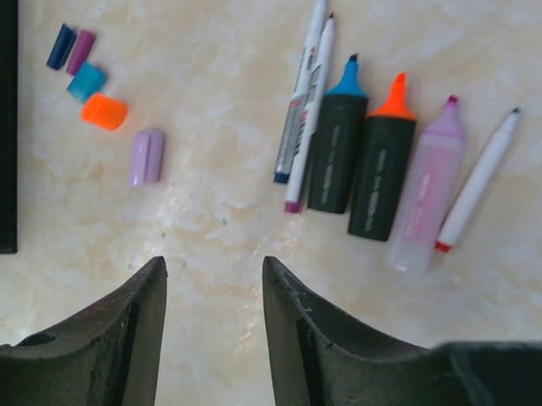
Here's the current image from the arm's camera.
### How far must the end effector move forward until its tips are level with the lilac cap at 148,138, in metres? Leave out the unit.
0.152

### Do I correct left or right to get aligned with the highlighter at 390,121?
right

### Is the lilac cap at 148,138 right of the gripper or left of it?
left

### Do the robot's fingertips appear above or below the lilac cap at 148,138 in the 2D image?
below

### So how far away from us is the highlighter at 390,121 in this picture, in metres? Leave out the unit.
0.221

